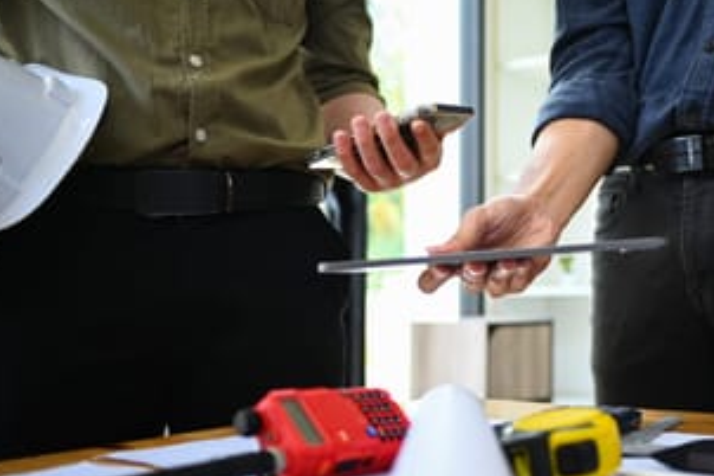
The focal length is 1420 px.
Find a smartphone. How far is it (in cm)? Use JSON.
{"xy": [405, 119], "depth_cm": 126.2}
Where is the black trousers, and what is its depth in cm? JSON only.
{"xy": [145, 325], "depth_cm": 132.2}
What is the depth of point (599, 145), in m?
1.36
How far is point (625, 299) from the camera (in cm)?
136.0
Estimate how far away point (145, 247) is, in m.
1.32
